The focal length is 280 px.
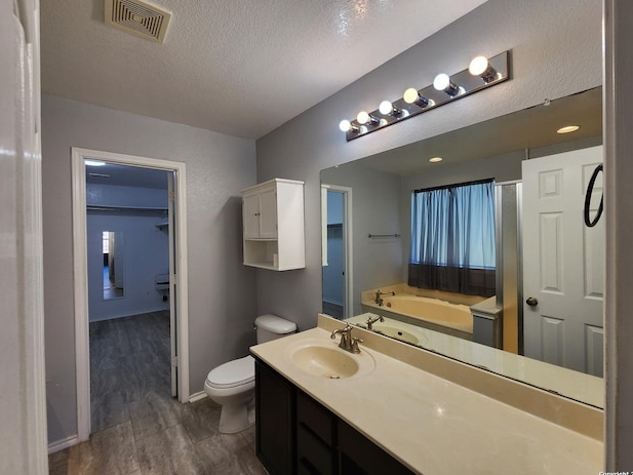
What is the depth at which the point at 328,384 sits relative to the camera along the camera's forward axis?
4.13 ft

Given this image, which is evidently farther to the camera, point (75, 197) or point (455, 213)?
point (75, 197)

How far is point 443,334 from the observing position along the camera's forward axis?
1.37m

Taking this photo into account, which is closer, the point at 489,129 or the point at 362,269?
the point at 489,129

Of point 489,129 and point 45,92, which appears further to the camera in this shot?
point 45,92

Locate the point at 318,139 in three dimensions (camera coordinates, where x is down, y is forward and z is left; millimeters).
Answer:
(-742, 2131, -18)

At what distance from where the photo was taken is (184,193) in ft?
7.92

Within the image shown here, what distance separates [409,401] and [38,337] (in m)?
1.18

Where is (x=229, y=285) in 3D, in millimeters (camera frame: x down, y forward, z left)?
(457, 2674, 822)

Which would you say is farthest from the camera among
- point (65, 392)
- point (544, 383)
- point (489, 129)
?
point (65, 392)

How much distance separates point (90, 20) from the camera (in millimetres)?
1301

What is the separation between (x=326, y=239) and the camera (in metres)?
2.08

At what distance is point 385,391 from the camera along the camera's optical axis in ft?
3.93

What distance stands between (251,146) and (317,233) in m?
1.28

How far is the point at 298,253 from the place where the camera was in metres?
2.23

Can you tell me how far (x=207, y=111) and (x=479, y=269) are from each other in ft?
7.02

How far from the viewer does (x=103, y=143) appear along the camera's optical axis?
2.10 m

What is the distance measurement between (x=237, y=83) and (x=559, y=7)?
1622mm

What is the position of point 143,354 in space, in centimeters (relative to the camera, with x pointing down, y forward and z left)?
(142, 343, 210)

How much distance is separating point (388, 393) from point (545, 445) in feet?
1.70

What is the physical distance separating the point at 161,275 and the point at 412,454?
18.5ft

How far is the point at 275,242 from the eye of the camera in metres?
2.61

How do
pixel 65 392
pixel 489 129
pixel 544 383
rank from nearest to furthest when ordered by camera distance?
pixel 544 383 → pixel 489 129 → pixel 65 392
